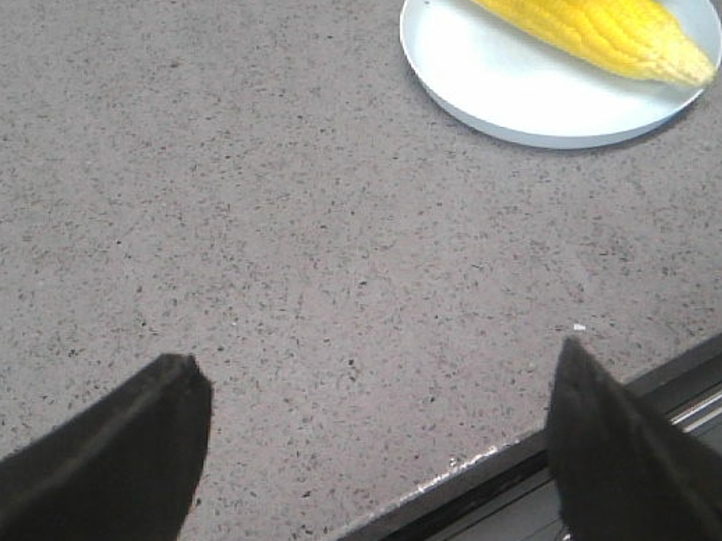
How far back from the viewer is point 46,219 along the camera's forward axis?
1.193ft

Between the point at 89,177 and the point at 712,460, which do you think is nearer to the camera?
the point at 712,460

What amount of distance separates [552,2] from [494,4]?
38mm

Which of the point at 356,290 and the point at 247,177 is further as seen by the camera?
the point at 247,177

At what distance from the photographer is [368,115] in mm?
390

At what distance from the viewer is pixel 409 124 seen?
1.258 ft

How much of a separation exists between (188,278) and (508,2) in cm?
23.5

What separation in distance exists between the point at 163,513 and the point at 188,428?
1.3 centimetres

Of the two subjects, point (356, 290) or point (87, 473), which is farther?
point (356, 290)

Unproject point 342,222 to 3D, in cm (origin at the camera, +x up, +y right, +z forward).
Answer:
(2.5, -1.0, 35.0)

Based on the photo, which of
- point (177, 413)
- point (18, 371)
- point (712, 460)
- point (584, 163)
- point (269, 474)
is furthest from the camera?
point (584, 163)

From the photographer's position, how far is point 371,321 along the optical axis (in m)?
0.317

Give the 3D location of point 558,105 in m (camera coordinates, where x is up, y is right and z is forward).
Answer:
(0.093, 0.111, 0.379)

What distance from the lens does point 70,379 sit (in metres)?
0.312

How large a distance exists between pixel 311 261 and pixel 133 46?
0.209 m

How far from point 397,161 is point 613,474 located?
0.950 ft

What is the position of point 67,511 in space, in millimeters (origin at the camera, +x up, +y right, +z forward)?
(-27, -33, 78)

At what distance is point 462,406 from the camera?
0.292m

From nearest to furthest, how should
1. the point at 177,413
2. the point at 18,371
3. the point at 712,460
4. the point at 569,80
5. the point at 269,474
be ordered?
1. the point at 712,460
2. the point at 177,413
3. the point at 269,474
4. the point at 18,371
5. the point at 569,80

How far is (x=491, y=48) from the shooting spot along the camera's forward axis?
1.342ft

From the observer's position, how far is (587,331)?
30.7 cm

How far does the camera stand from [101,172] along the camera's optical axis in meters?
0.380

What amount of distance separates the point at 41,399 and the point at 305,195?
15.6 cm
